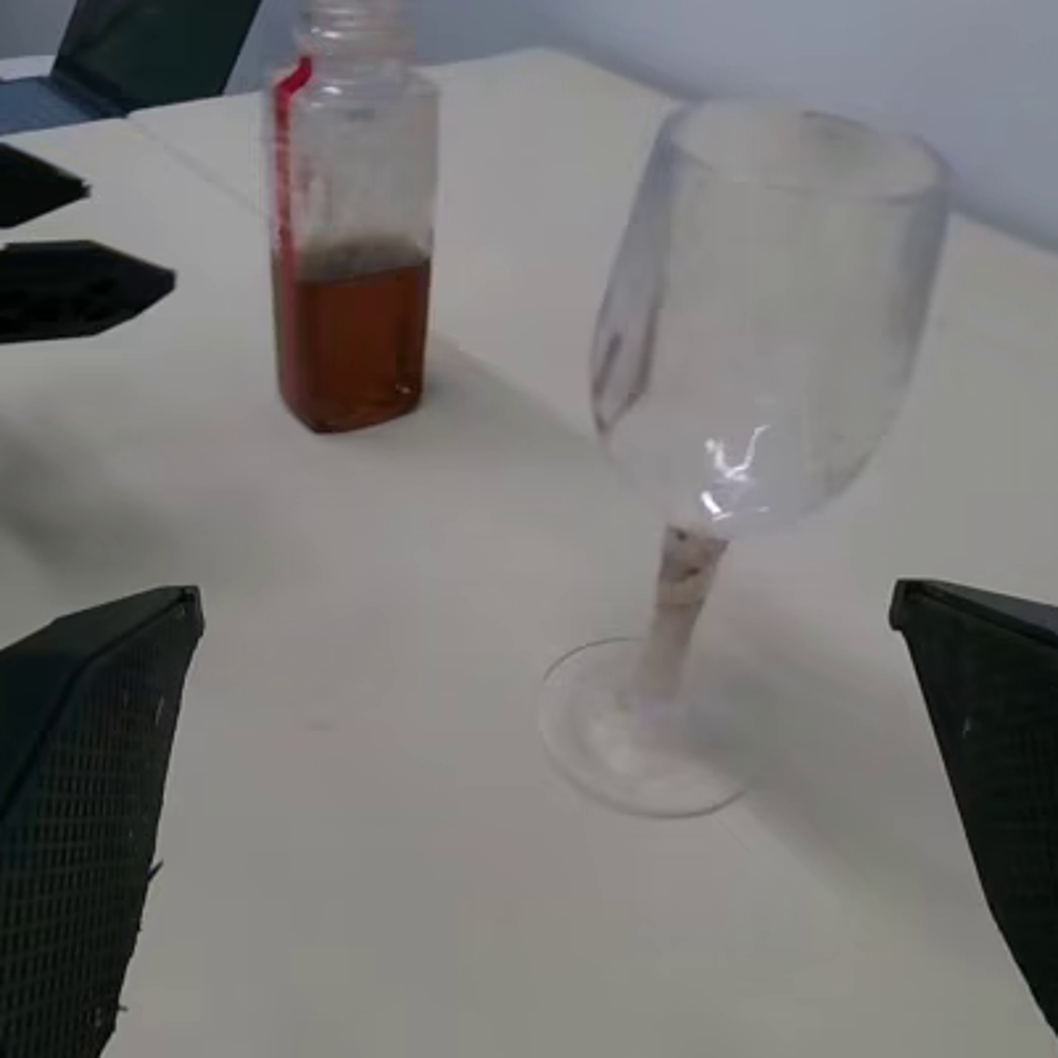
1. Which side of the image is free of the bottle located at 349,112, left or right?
Right
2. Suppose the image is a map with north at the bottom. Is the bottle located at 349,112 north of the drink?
No
